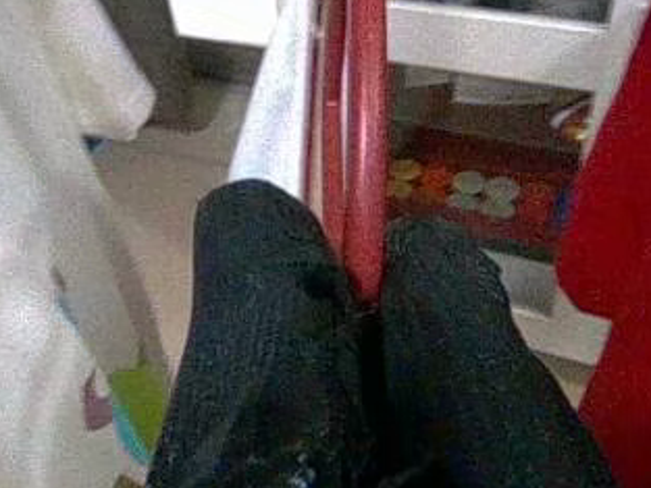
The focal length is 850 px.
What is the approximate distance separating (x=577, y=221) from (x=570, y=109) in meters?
0.469

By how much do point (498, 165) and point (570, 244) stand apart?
0.732 meters

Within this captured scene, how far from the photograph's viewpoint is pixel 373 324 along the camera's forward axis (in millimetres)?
81

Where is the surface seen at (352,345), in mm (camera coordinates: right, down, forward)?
(2, 9, 74)

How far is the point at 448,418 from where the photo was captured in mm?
68

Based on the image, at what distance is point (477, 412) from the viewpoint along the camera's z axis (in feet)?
0.219

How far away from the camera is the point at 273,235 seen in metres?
0.082

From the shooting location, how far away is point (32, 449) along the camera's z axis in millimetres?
306

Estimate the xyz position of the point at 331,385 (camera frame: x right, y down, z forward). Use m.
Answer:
(0.000, 0.011, 0.067)

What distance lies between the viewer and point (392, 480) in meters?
0.066

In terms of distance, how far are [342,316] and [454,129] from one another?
89.7 cm

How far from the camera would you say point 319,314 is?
0.073 m

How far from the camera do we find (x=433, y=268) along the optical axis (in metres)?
0.082

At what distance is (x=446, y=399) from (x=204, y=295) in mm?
23

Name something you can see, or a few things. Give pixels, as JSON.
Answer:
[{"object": "red hanger", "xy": [367, 28]}]
